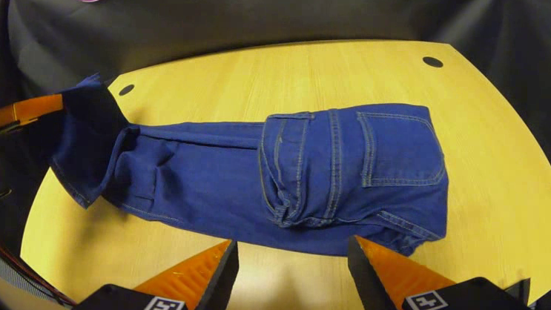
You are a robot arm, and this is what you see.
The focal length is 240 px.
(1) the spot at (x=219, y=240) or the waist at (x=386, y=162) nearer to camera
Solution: the waist at (x=386, y=162)
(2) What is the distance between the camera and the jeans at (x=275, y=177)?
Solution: 26.9 centimeters
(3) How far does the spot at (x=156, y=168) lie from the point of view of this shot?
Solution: 34.8 centimeters
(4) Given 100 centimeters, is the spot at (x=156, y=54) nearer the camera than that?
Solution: yep
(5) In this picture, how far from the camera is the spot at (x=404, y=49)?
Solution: 53.2 centimeters
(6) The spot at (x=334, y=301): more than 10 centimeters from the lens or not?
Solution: yep
